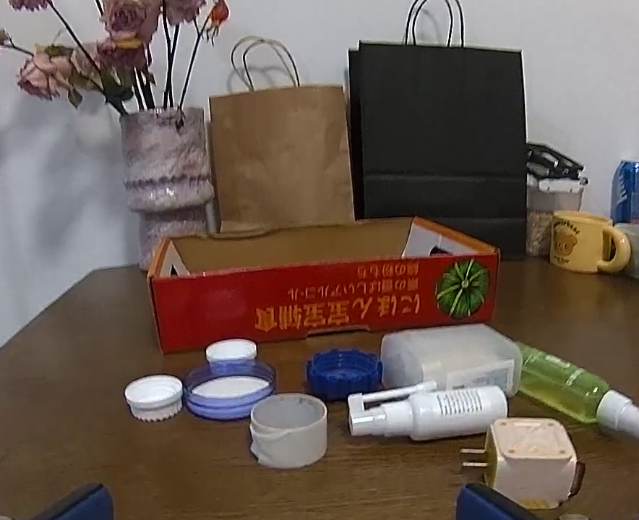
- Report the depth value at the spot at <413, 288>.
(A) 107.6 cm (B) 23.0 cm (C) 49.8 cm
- (C) 49.8 cm
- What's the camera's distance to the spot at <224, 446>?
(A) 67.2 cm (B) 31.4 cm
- (B) 31.4 cm
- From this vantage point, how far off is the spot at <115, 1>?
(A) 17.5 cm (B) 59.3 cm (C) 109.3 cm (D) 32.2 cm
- (B) 59.3 cm
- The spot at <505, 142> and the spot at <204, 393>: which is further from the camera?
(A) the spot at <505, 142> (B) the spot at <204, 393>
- (A) the spot at <505, 142>
